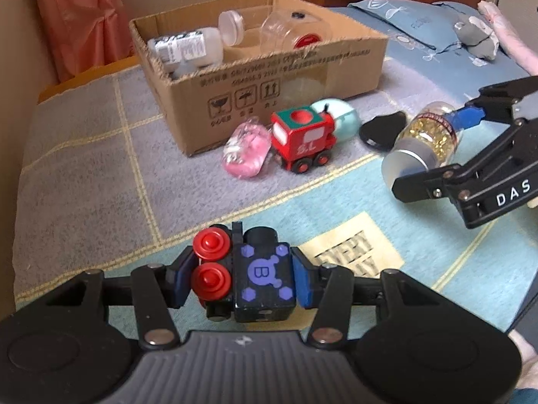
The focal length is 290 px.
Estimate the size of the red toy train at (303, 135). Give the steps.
True size ~ 5.1 cm
Opposite edges: (300, 107), (307, 171)
Size in the image = sqrt((307 - 300)**2 + (171 - 107)**2) = 64 px
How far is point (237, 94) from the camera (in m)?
0.223
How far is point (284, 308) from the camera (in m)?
0.119
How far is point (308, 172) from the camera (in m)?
0.232
